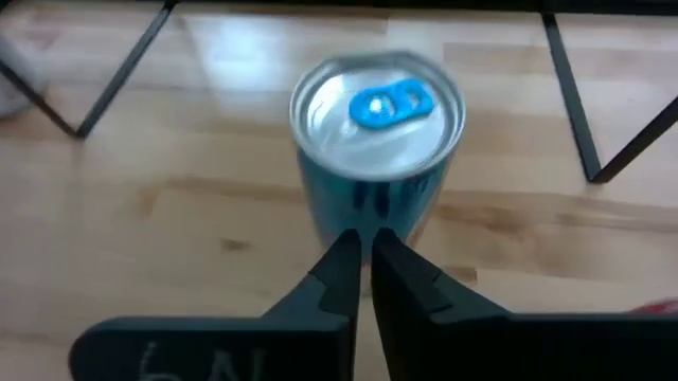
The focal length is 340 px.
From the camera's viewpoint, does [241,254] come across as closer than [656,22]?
Yes

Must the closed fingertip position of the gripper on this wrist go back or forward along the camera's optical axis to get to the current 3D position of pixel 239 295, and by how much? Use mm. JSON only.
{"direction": "forward", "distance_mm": 101}

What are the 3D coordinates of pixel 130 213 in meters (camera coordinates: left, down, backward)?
(0.149, 0.018, -0.246)

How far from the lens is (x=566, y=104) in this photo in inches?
10.71

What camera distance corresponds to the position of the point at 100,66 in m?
0.339

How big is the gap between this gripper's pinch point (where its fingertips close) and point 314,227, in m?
0.125

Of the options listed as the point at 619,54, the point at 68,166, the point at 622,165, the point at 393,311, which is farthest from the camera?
the point at 619,54

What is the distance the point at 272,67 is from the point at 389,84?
0.245 meters

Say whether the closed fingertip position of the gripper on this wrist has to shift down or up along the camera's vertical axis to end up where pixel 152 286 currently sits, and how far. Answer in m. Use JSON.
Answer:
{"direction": "down", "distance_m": 0.044}

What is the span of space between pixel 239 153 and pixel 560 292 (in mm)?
236

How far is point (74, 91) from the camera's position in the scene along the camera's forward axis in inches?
12.65

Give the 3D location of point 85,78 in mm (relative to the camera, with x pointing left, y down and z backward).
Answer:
(244, -107, -330)

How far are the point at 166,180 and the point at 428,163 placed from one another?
0.751ft

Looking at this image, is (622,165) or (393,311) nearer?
(393,311)

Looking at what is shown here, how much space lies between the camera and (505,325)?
1.57 inches

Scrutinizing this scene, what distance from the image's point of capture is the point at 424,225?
22.6cm

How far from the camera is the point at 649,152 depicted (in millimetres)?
244

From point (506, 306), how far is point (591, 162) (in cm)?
12.9

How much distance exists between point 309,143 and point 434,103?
38 mm

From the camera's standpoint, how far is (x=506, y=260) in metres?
0.211

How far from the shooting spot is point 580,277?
0.203 metres

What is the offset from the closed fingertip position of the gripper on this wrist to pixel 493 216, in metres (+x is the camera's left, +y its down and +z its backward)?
(-0.094, 0.000, -0.118)

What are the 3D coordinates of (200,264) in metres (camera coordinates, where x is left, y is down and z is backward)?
(0.089, 0.049, -0.223)

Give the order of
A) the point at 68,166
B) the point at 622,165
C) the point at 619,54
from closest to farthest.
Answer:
the point at 622,165, the point at 68,166, the point at 619,54

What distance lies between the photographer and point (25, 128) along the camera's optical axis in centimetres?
30.0

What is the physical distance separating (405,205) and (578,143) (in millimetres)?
224

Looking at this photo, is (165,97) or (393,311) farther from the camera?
(165,97)
